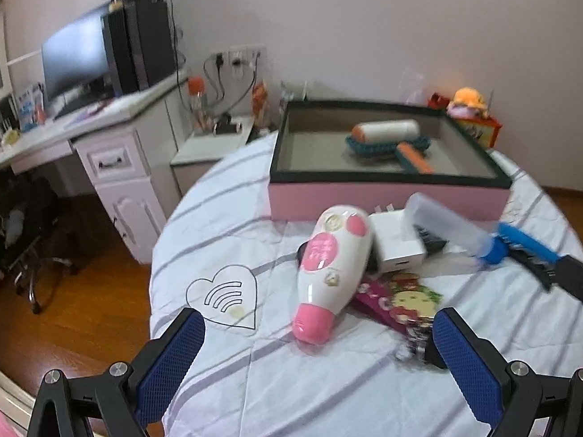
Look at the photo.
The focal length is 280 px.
Suppose a fan blew on the white charger from the side that faces away from the centre of the picture. Which way would it get pushed, right or left?
left
In a NumPy image array indexed as img[row, col] with row 0 at the top, is the row index of the pink cap at (312,324) larger than that of the white charger?
yes
Sorting by position in the frame with the lowest in the image listed first, which of the pink cap at (312,324) or the white charger comes first?
the pink cap
If you swept your gaze across the photo from one side edge to the other, which edge, left or right, should you start from to reach the white charger as late as possible?
left
